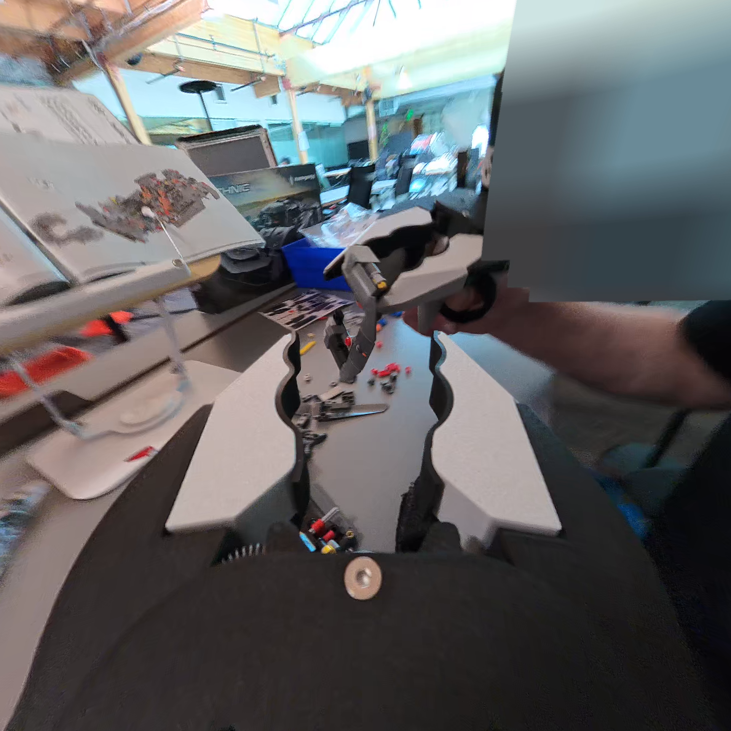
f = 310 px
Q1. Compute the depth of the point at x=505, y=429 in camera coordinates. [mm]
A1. It's about 82 millimeters away.

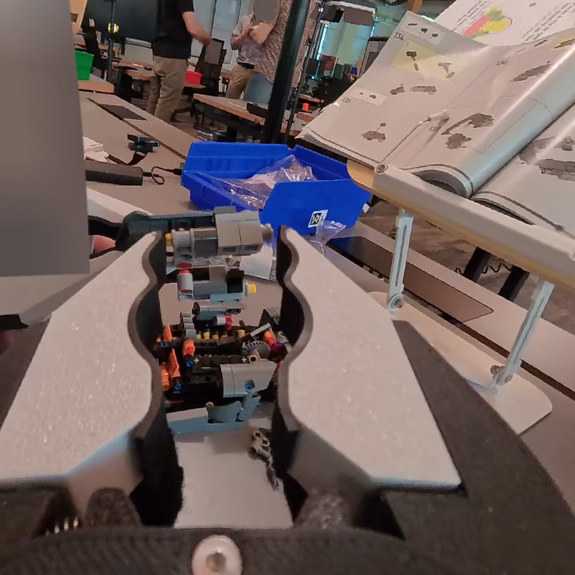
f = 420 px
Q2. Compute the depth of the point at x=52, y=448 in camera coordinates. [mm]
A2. It's about 62 millimeters away.

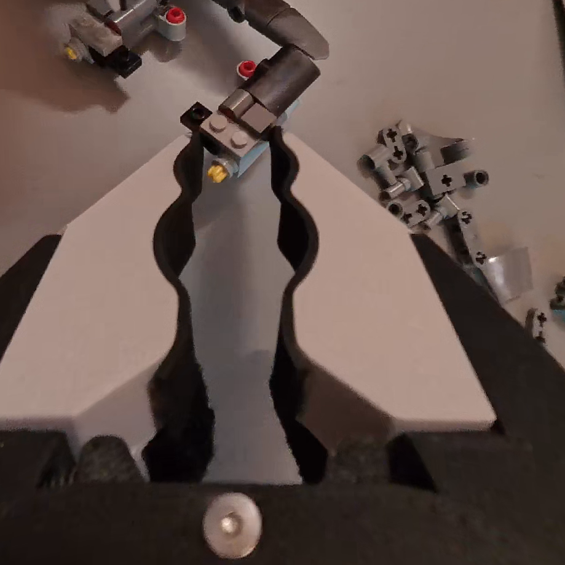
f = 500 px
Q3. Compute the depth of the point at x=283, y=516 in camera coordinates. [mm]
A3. It's about 56 millimeters away.

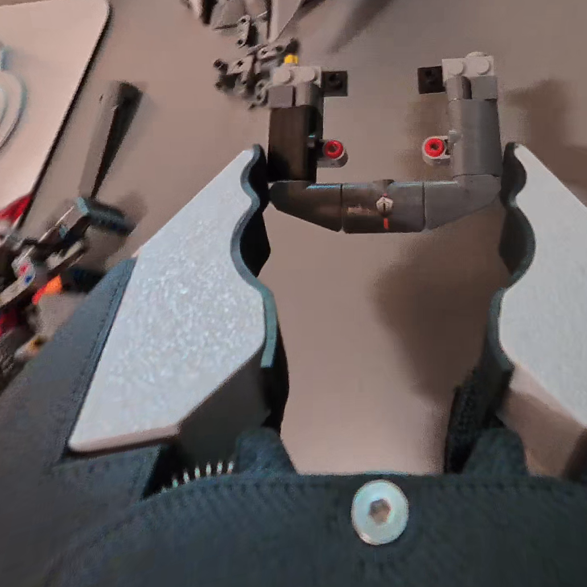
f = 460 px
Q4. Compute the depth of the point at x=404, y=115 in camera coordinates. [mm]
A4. It's about 209 millimeters away.

